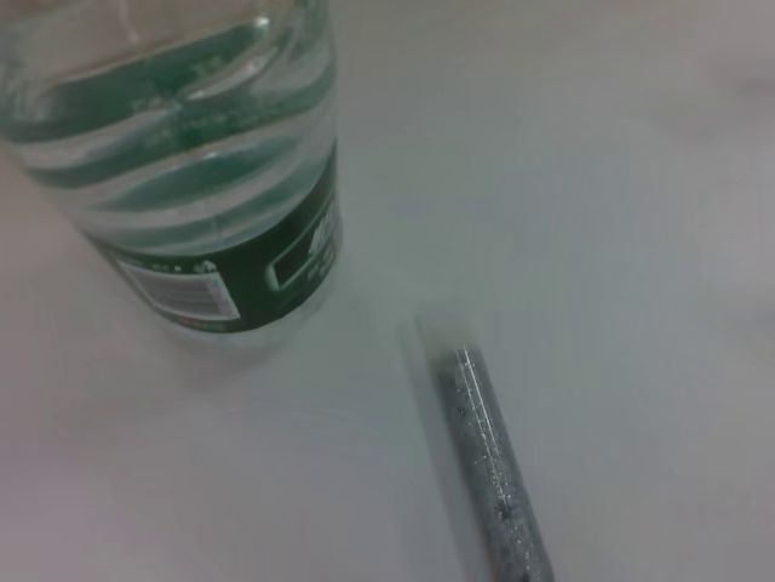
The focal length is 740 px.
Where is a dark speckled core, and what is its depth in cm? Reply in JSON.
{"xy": [464, 387], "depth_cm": 21.0}
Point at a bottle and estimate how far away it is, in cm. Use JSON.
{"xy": [171, 121], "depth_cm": 11.2}
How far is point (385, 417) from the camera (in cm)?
20.9
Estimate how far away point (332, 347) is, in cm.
21.6
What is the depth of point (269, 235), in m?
0.15
